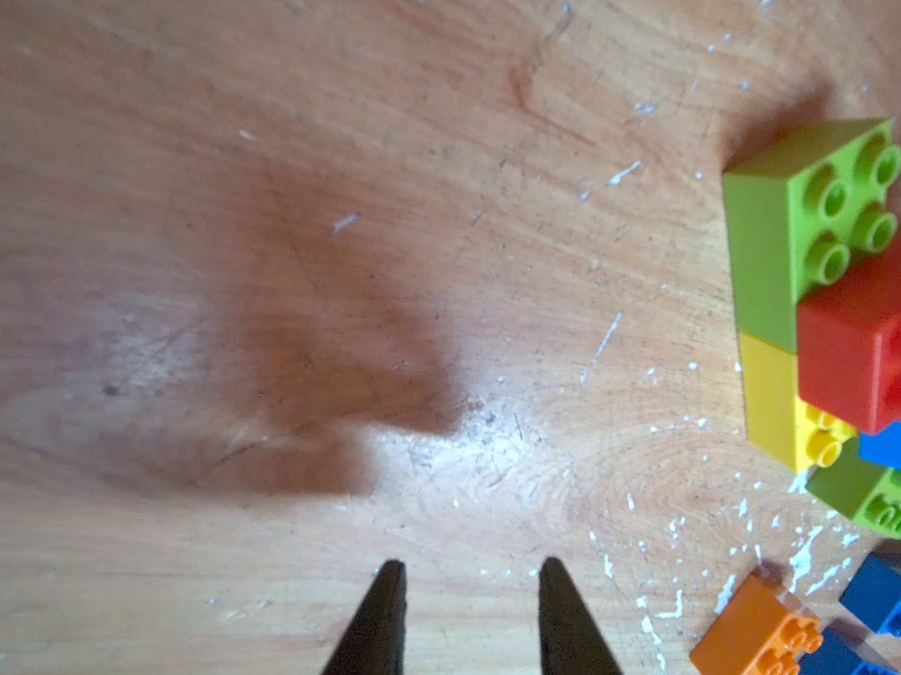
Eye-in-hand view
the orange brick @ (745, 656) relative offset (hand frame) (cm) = right 11.7, then down 10.8, then forward 4.4
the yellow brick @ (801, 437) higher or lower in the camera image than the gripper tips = higher
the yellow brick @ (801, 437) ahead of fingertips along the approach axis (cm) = 4.7
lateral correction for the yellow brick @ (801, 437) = right
